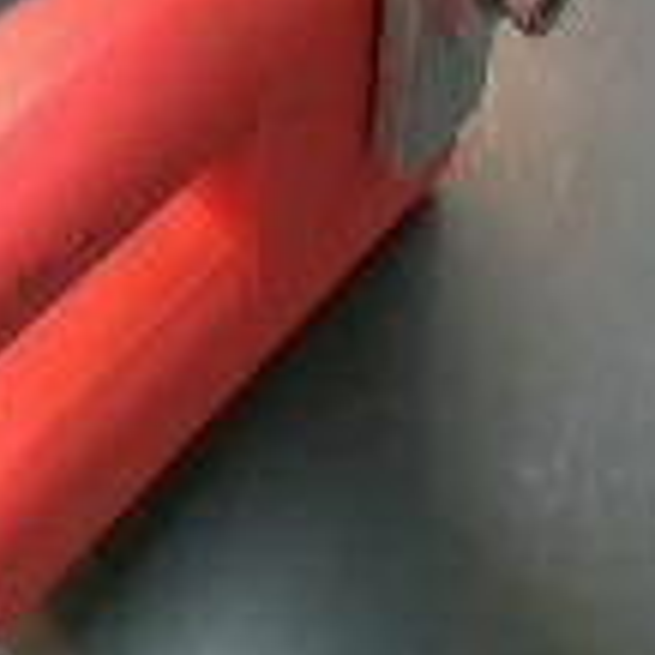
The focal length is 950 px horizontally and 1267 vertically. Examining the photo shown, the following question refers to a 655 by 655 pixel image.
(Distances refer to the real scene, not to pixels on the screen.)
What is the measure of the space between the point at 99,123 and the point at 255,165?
0.031m

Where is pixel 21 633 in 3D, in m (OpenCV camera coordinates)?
(-0.049, 0.036, 0.151)

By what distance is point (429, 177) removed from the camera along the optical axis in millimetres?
169

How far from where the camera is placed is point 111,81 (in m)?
0.108

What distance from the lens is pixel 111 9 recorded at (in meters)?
0.110

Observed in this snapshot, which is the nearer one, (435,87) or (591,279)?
(435,87)

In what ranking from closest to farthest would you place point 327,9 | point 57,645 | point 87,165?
point 87,165
point 327,9
point 57,645

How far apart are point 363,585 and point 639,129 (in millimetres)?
86

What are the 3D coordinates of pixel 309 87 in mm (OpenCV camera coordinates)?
(-3, -26, 134)

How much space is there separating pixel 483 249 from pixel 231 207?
0.174 ft

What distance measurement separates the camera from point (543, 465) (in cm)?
15.8

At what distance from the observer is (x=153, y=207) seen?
118mm

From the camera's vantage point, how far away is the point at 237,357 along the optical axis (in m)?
0.156

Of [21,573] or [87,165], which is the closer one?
[87,165]

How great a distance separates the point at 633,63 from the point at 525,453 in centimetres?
6.9

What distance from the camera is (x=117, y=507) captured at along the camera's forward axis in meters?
0.150

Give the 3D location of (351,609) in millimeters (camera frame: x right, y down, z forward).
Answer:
(4, 33, 151)

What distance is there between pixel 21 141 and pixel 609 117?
12.2 cm

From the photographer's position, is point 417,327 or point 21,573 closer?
point 21,573

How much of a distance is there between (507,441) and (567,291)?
2.5 centimetres

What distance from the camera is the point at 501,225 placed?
17.6 centimetres

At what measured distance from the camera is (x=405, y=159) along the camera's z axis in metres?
0.151

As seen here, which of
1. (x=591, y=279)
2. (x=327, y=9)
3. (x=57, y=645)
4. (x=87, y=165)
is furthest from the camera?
(x=591, y=279)
